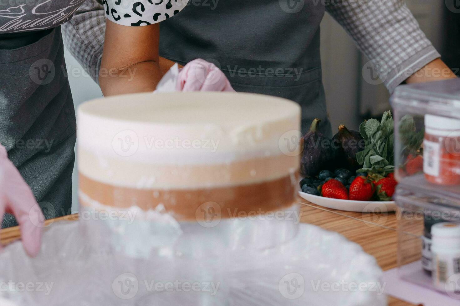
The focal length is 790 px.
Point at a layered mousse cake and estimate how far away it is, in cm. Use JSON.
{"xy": [188, 153], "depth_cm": 55.7}
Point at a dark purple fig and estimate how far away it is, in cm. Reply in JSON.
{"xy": [316, 152], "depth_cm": 99.3}
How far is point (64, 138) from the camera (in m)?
1.284
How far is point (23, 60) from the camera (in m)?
1.120
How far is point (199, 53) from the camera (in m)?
1.357
